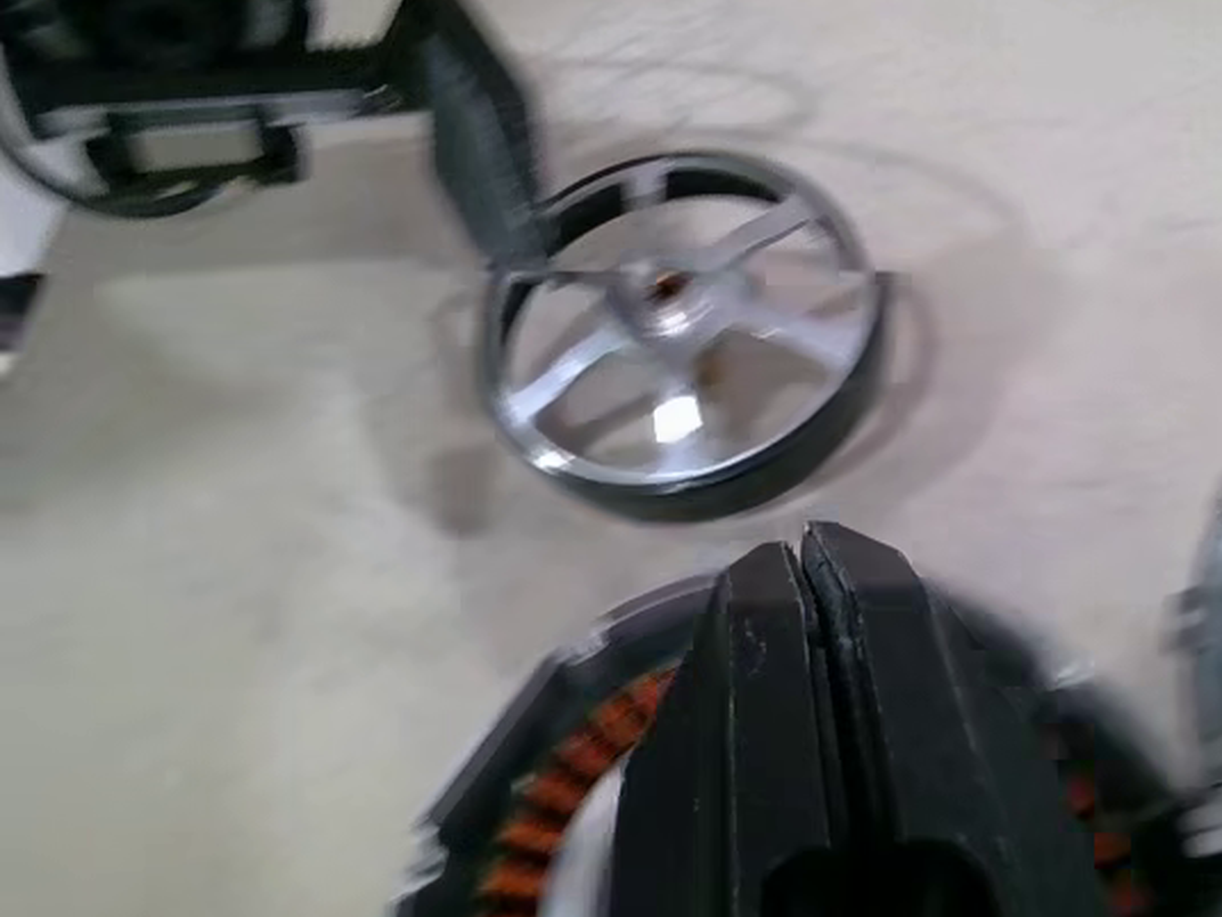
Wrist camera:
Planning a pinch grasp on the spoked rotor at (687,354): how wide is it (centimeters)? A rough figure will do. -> 8 centimeters
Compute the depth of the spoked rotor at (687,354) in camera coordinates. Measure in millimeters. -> 172 millimeters
